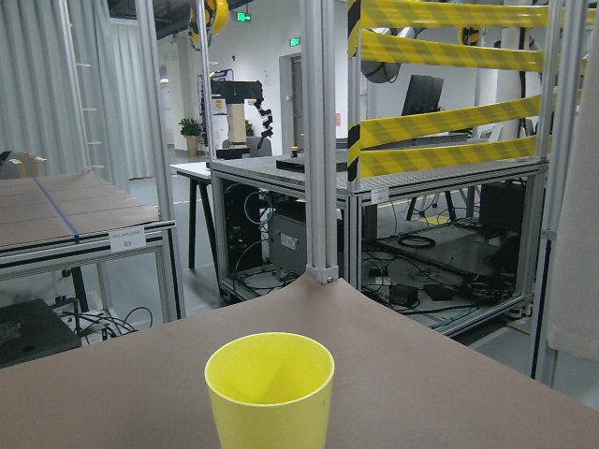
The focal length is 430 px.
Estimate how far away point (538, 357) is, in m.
1.004
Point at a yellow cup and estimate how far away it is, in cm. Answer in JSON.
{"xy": [269, 381], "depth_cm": 30.1}
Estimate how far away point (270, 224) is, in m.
2.461
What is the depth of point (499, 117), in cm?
189.4
